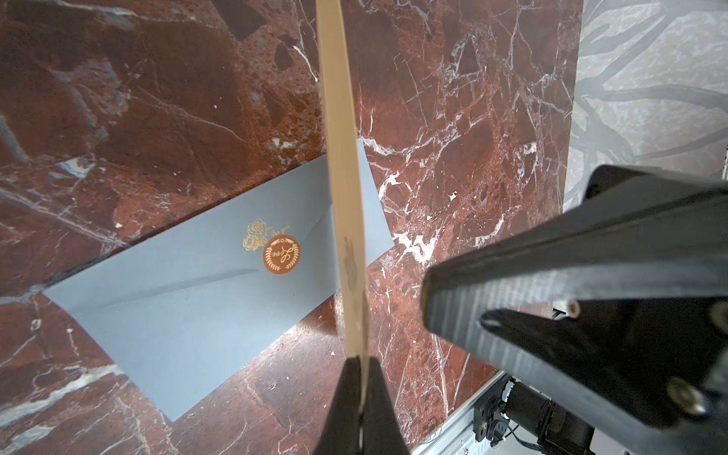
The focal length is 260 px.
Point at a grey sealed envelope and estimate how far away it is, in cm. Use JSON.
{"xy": [178, 314], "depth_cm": 16.8}
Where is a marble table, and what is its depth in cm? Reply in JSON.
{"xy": [157, 98], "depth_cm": 15.0}
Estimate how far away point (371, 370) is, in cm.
8.5
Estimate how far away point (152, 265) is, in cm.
15.7
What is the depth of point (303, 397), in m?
0.232
